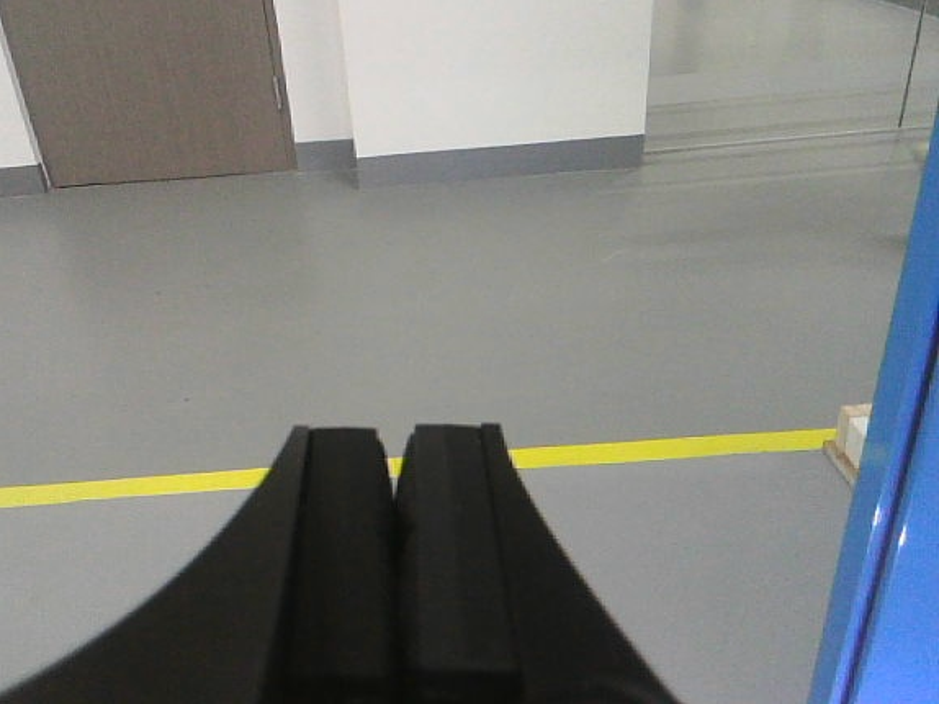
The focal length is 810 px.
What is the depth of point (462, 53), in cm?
250.3
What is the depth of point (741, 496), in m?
1.288
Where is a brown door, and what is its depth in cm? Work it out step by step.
Location: (139, 48)
Edge pixels: (9, 54), (277, 32)
Size in pixels = sqrt((277 - 9)**2 + (54 - 32)**2) = 269 px
Real size ~ 88.4 cm
Depth = focal length * real size / size in pixels = 810 * 88.4 / 269 = 266.2 cm
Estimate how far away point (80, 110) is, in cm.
278.0
